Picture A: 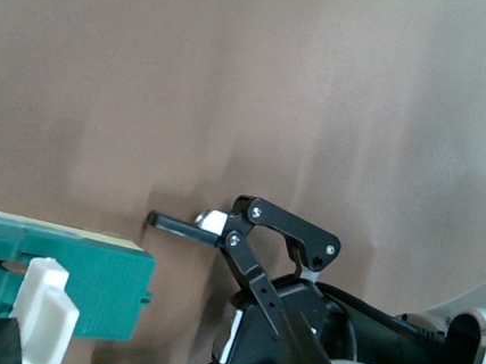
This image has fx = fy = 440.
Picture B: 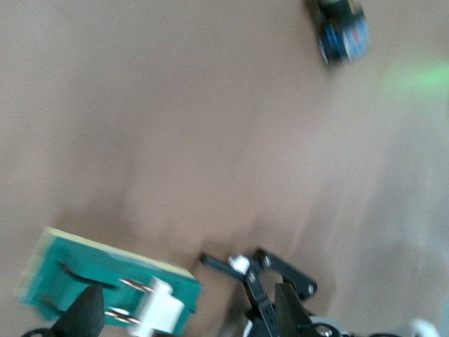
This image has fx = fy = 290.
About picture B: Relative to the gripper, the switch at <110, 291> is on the left.
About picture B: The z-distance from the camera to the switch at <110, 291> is 18 centimetres.
